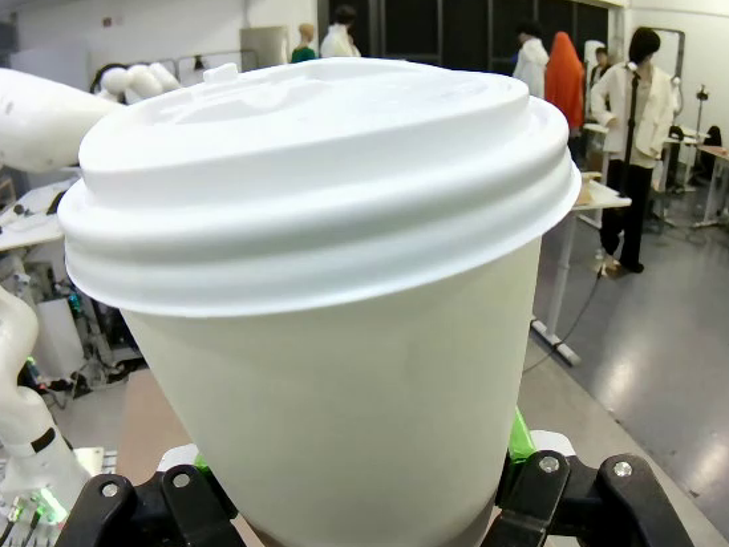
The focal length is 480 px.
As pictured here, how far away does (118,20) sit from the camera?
14.835ft

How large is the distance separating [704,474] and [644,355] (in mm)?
845

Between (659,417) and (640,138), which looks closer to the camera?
(659,417)

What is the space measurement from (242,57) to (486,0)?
3.210 m

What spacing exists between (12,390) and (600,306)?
294.4 cm

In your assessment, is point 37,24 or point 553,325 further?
point 37,24

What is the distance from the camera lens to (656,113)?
8.231ft

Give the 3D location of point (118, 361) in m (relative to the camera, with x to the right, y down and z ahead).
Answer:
(-1.323, 0.477, 2.344)

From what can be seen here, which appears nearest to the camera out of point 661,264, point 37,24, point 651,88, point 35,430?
point 35,430

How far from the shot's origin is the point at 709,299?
272.3 cm

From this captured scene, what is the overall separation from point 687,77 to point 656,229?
237.6 centimetres

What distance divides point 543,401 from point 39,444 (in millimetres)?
1973

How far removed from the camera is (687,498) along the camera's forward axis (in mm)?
1448

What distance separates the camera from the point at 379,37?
5378 millimetres

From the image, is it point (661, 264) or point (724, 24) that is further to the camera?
point (724, 24)

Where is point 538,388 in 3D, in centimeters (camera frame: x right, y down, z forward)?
(81.6, 53.7, 212.1)

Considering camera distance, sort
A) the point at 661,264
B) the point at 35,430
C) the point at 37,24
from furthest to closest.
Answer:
1. the point at 37,24
2. the point at 661,264
3. the point at 35,430

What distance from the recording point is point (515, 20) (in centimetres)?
565.1

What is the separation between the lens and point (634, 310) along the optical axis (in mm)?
2675

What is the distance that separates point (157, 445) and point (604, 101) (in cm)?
321.2

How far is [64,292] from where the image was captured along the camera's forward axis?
6.829 ft

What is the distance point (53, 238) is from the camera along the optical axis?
70.11 inches

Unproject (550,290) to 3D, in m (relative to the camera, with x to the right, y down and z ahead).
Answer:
(1.155, 0.103, 2.850)
